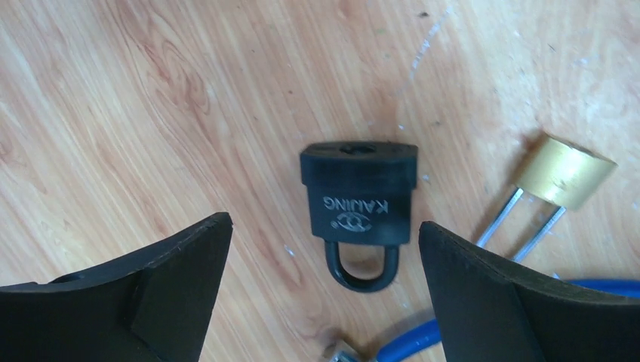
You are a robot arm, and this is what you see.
- By how much should the gripper move forward to bring its tips level with the black padlock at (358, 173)? (Unit: inches)
- Roughly 0.8 inches
- How much left-right adjustment before the fingers are lined up with the black padlock? (Unit: inches)
- Right by 0.6 inches
